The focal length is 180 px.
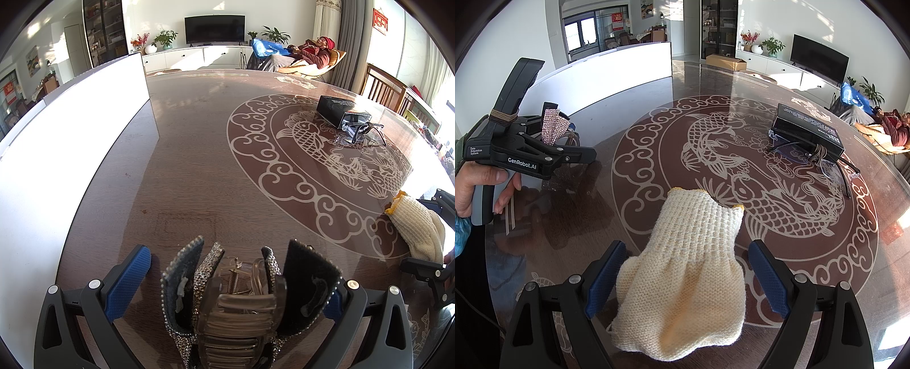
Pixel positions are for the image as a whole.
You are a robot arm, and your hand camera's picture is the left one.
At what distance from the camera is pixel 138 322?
0.282 ft

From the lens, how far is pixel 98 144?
0.165m

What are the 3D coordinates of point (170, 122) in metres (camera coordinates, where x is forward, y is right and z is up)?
(0.222, -0.074, 0.104)

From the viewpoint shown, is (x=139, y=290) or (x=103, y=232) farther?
(x=103, y=232)

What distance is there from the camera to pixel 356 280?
3.89 inches

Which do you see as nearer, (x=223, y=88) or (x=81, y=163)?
(x=81, y=163)

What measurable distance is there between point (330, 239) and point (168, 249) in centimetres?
12.8

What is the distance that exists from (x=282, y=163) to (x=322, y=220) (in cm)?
7.2

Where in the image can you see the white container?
(71, 136)

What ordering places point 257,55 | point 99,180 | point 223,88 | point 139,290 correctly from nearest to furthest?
point 139,290 < point 99,180 < point 223,88 < point 257,55

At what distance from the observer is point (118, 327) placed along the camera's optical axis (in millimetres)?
81

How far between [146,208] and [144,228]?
0.77 inches

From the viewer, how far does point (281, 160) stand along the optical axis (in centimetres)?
17.4

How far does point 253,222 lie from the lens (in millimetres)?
133

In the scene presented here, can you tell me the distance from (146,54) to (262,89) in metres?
2.862

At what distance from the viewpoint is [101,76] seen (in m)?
0.131

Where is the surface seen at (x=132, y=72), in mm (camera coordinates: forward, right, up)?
(201, -145, 198)

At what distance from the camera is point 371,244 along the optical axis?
0.377ft
